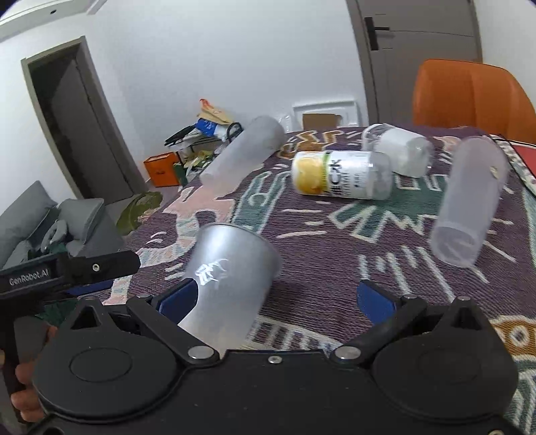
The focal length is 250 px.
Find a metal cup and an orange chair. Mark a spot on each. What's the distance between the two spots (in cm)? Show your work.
Metal cup: at (228, 278), depth ≈ 17.9 cm
Orange chair: at (469, 97), depth ≈ 52.8 cm
Difference in the image plane ≈ 77.4 cm
Depth difference = 52.8 − 17.9 = 34.9 cm
Straight-line distance = √(difference in the image plane² + depth difference²) = √(77.4² + 34.9²) = 84.9 cm
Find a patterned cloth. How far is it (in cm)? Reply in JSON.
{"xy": [335, 268], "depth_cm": 24.0}
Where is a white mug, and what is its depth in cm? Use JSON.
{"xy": [399, 151], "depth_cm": 30.5}
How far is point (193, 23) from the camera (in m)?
1.40
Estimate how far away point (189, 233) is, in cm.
35.4
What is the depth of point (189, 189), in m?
0.48
